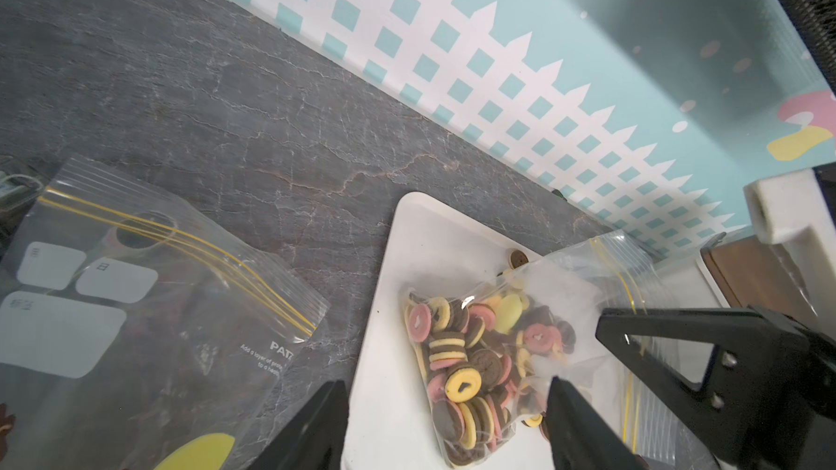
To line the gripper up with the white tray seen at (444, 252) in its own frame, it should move 0.1 cm right and 10.9 cm down.
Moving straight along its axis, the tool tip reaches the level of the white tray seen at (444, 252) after 25.3 cm.
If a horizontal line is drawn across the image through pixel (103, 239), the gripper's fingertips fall below it.
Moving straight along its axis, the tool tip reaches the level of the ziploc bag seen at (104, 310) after 5.9 cm.
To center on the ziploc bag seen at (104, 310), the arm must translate left.
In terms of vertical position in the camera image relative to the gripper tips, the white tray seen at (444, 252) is further up.
